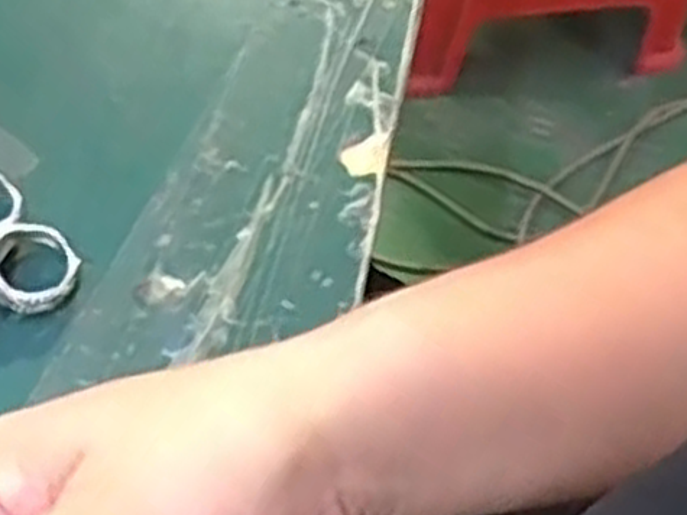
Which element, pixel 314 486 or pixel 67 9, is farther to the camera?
pixel 67 9

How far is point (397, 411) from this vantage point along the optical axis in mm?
245

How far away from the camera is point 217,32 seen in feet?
1.31

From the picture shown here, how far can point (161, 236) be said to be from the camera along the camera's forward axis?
1.171 ft

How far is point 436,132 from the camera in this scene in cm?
128.7

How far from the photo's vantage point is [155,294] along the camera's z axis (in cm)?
34.5

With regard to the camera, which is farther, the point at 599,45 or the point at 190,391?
the point at 599,45

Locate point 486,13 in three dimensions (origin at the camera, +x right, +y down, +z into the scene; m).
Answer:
(0.159, -0.271, 1.268)

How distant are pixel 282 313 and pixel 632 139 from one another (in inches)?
41.32

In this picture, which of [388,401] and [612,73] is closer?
[388,401]

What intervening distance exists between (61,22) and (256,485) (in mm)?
232

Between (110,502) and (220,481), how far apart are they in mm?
22

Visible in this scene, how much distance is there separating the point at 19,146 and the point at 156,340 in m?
0.09

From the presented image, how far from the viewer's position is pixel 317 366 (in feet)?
0.80

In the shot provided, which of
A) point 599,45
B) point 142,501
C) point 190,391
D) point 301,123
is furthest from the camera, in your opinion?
point 599,45

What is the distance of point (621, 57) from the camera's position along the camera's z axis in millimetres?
1386

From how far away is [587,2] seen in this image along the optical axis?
51.14 inches

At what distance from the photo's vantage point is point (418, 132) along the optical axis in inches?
50.43

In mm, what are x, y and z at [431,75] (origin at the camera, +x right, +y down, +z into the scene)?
(100, -206, 1290)

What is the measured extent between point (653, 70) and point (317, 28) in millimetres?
1085

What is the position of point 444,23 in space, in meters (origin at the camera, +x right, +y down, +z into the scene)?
(0.112, -0.258, 1.256)

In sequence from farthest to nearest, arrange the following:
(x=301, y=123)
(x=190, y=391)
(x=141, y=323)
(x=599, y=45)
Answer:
1. (x=599, y=45)
2. (x=301, y=123)
3. (x=141, y=323)
4. (x=190, y=391)

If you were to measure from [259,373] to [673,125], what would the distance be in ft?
3.89
